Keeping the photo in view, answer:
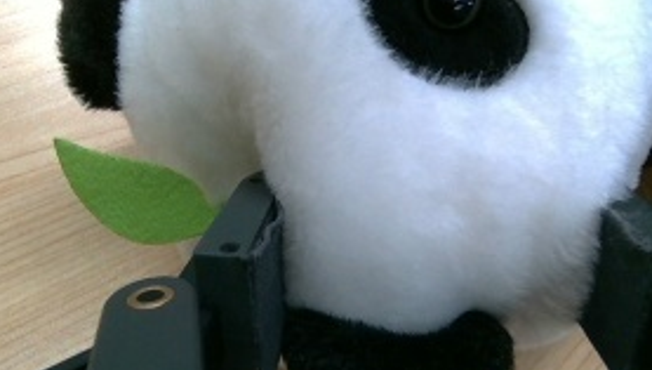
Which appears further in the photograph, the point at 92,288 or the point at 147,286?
the point at 92,288

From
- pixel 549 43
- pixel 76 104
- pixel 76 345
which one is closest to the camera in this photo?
pixel 549 43

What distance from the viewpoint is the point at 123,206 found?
5.67 inches

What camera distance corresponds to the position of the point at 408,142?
0.091 m

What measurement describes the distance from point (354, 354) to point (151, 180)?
0.077 m

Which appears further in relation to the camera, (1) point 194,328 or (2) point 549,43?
(2) point 549,43

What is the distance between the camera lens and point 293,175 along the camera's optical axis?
9.2 centimetres

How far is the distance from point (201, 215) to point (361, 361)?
67 millimetres

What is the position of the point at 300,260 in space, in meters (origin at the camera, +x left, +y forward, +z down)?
(0.004, 0.090, 0.013)

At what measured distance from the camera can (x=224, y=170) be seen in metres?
0.125

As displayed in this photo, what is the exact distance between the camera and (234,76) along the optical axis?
10.6 centimetres

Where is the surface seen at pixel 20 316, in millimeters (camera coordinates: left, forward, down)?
(77, 136, 34)

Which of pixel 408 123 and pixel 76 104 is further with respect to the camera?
pixel 76 104

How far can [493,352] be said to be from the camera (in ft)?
0.302

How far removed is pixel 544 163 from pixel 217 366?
65 mm

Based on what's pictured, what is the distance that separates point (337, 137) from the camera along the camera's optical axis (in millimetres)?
94

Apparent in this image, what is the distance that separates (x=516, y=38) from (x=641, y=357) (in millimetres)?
57

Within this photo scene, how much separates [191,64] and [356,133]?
0.042 metres

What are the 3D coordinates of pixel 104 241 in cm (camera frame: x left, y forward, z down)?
(6.2, 15.1, 1.6)

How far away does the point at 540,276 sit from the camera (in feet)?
0.272

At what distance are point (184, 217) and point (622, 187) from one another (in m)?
0.107

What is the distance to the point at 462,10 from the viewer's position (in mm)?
92

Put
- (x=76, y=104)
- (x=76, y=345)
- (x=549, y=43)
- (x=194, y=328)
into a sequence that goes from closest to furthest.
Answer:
(x=194, y=328)
(x=549, y=43)
(x=76, y=345)
(x=76, y=104)
